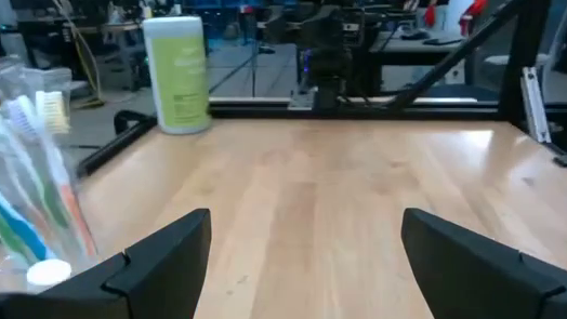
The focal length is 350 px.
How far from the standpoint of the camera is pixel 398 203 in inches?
17.23

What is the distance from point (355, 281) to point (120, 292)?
0.29m

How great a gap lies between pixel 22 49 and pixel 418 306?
4951mm

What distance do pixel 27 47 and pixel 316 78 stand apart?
4.52 metres

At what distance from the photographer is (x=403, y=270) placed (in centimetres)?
33.0

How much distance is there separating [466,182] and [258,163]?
29.9 cm

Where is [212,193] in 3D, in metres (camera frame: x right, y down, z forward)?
(-0.097, 0.045, 0.474)

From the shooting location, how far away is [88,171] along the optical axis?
0.53 m

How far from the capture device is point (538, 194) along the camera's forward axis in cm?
45.0

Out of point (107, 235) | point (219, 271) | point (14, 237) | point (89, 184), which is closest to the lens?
point (14, 237)

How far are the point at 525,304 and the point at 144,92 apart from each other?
15.792 ft

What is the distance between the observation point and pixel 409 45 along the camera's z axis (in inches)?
48.59

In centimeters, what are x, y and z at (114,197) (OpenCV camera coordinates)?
(-23.0, 5.1, 46.7)

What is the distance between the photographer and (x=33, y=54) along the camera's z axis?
12.962ft

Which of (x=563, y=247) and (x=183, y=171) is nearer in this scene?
(x=563, y=247)

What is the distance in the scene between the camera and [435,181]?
1.600 feet

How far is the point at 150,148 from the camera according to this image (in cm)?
62.1

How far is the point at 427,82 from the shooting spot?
0.69m

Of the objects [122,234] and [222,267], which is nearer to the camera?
[222,267]

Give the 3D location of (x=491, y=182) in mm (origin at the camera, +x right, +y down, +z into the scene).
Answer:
(282, 31, 481)

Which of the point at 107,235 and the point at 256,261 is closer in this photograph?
the point at 256,261

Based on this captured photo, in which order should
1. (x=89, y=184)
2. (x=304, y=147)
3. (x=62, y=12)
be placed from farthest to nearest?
(x=62, y=12) > (x=304, y=147) > (x=89, y=184)

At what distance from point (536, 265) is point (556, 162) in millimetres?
585
